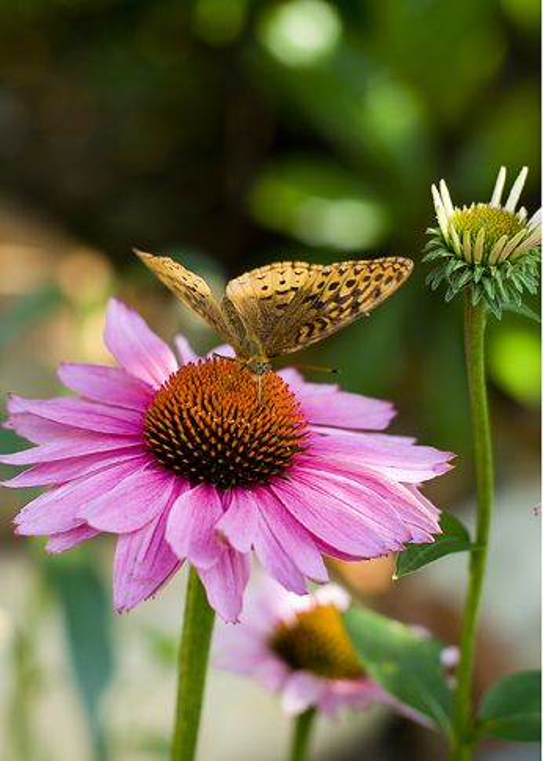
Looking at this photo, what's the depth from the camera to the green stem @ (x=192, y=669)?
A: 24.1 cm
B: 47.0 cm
A
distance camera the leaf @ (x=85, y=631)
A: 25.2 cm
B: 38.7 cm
B
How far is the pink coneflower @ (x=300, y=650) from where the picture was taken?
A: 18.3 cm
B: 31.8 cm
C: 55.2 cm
B
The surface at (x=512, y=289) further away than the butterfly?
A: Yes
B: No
B
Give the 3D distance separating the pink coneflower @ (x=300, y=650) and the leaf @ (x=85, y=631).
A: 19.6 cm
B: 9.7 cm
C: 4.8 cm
B
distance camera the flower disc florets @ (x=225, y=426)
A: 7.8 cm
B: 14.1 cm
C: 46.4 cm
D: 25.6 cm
D
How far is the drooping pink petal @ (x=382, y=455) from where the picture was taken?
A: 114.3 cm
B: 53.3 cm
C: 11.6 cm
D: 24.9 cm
D
